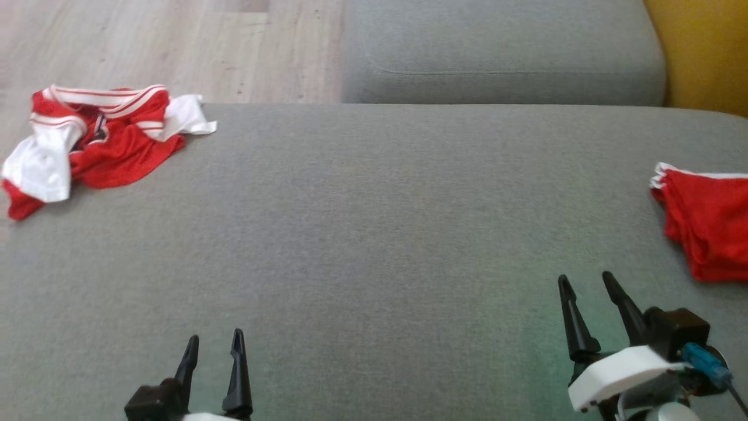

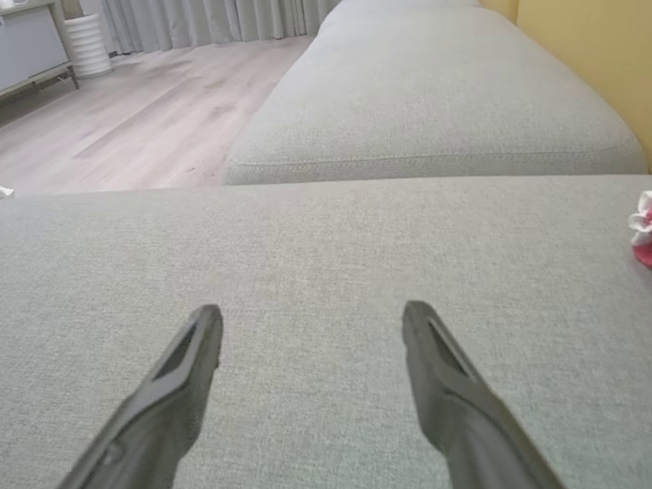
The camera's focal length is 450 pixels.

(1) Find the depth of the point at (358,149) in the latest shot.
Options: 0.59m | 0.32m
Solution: 0.59m
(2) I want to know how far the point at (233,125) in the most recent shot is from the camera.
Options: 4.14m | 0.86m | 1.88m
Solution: 1.88m
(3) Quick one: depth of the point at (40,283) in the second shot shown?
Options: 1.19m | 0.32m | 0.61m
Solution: 0.32m
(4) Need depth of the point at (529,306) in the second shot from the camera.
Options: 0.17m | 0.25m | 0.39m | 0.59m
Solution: 0.25m
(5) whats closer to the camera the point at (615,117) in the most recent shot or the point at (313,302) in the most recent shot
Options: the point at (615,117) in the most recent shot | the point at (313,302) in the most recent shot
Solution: the point at (313,302) in the most recent shot
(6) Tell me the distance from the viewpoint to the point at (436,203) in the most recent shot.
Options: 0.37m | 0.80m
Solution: 0.37m
